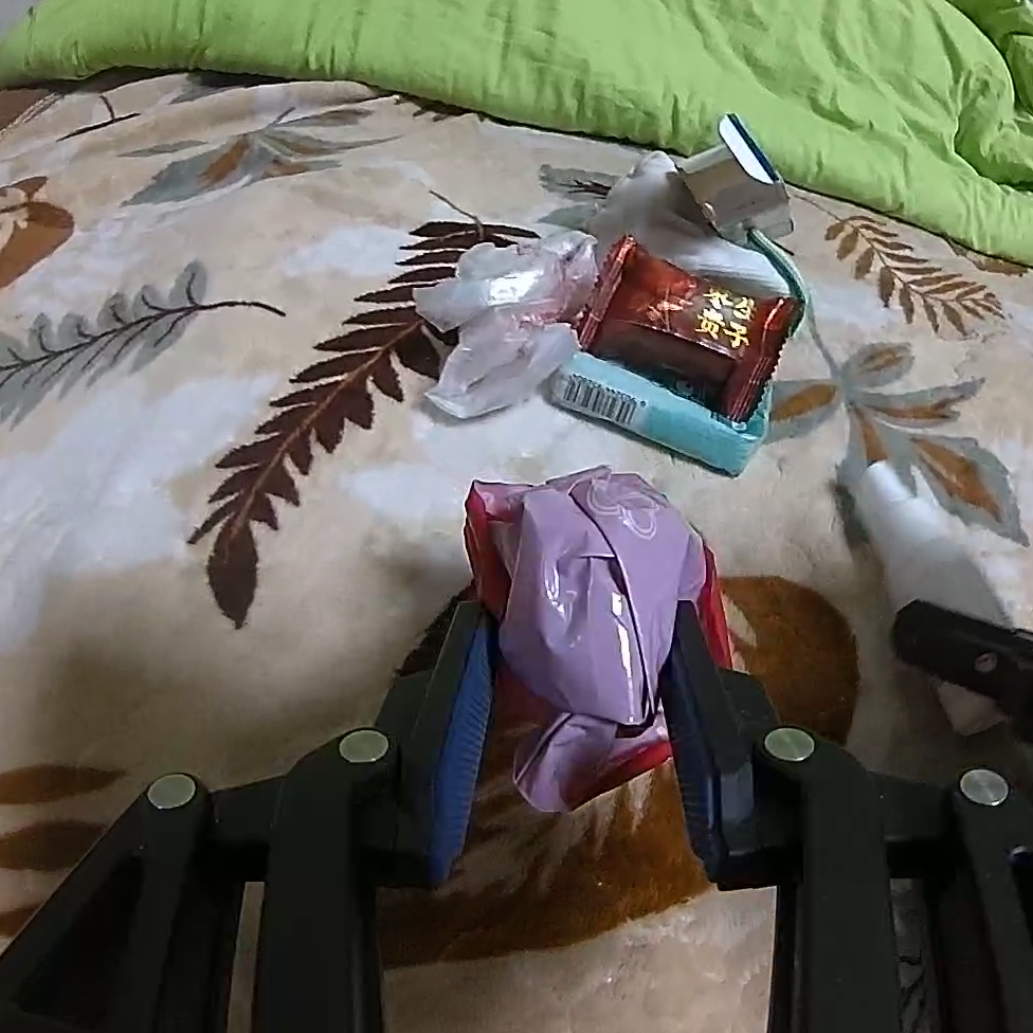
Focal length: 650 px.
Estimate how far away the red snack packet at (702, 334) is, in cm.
23.1
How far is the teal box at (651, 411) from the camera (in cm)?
23.2
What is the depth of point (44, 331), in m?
0.203
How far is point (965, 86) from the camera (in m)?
0.504
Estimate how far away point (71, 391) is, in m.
0.185
